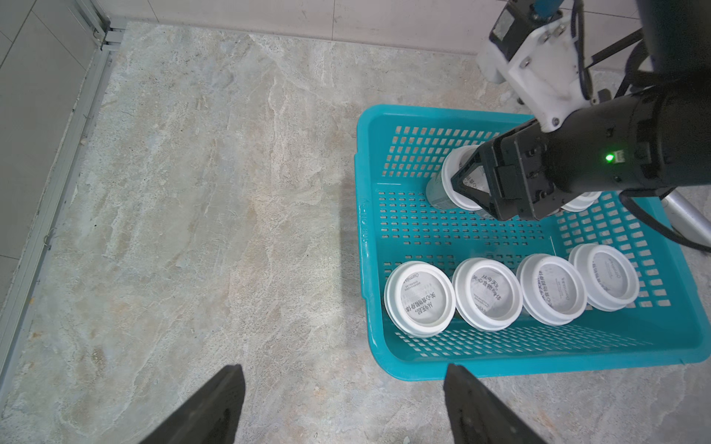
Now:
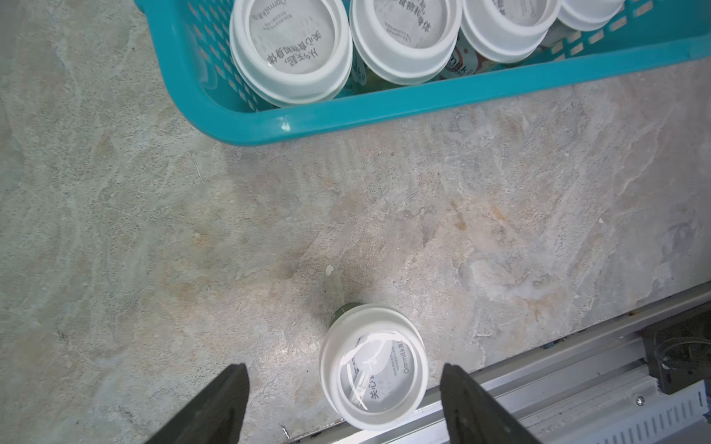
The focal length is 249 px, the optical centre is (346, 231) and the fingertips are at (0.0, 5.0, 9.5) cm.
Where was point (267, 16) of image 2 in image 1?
[407, 282]
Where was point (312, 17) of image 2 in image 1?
[431, 284]
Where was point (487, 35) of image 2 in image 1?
[539, 311]
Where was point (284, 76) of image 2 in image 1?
[414, 321]
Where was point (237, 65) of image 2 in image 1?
[388, 308]
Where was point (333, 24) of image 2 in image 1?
[445, 293]
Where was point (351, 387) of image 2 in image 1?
out of view
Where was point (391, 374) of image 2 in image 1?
out of view
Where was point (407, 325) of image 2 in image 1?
out of view
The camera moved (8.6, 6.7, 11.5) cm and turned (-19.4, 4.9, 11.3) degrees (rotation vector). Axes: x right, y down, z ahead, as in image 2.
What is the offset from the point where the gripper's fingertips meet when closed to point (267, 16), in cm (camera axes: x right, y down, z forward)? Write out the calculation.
Match in image 1: (407, 282)
Lens distortion: small, but non-square pixels can throw off triangulation
Estimated depth ~ 14.4 cm
Right of the camera ~ -4.5 cm
Down from the camera ~ -11.7 cm
Offset = (right, down, depth) - fingertips = (-4.5, -11.7, 14.4) - (0.0, 5.0, 9.5) = (-4.5, -16.7, 4.9) cm
If I closed now, would that point be between the fingertips? no
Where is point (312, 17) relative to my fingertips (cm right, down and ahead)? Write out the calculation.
Match in image 1: (431, 284)
Lens distortion: small, but non-square pixels can throw off triangulation
Estimated depth ~ 14.7 cm
Right of the camera ~ -2.0 cm
Down from the camera ~ -11.8 cm
Offset = (right, down, depth) - fingertips = (-2.0, -11.8, 14.7) - (0.0, 5.0, 9.5) = (-2.0, -16.8, 5.2) cm
If I closed now, would that point be between the fingertips? no
